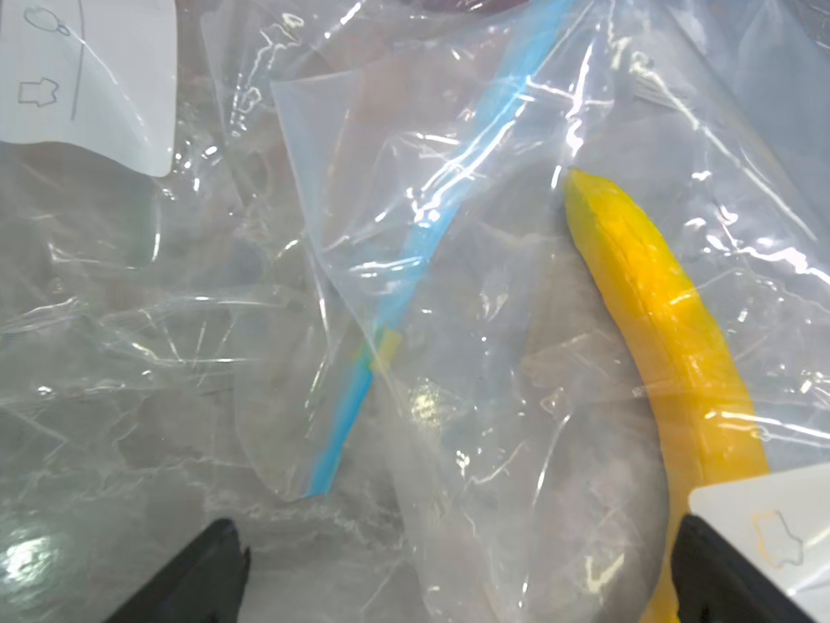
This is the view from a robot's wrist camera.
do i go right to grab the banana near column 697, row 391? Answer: yes
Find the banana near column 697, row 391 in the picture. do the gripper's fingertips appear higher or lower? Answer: lower
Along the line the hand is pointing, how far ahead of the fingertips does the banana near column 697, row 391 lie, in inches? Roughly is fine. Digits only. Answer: 3
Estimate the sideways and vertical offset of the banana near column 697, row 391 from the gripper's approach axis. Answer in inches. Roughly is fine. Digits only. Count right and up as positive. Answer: (3, -1)
